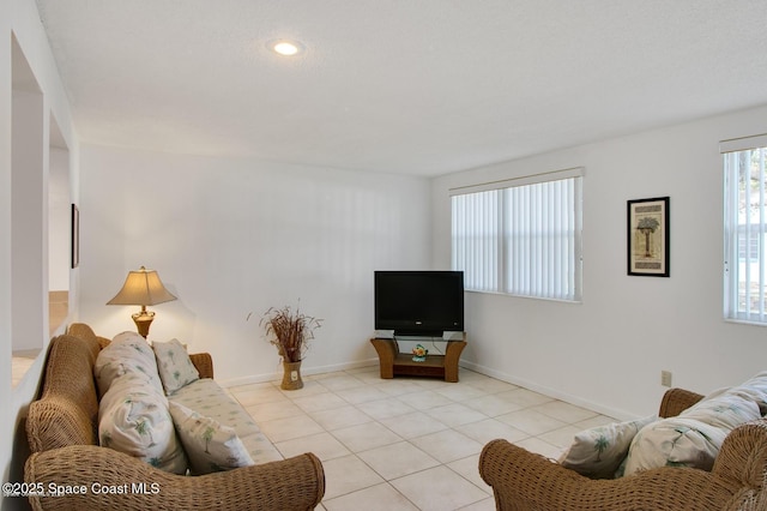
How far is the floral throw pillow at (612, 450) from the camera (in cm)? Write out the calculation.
Endpoints: (559, 461), (656, 418)
True size ≈ 36.9 cm
Size in the image = √((656 - 559)² + (461 - 418)²) = 106 px
Focal length ≈ 470 px
Distance from the camera = focal length × true size / size in the image = 470 × 36.9 / 106 = 163.6 cm
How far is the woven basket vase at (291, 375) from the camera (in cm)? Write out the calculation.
Endpoints: (291, 361), (291, 390)
True size ≈ 29.1 cm
Size in the image = 390 - 361 = 29 px
Distance from the camera = focal length × true size / size in the image = 470 × 29.1 / 29 = 471.6 cm
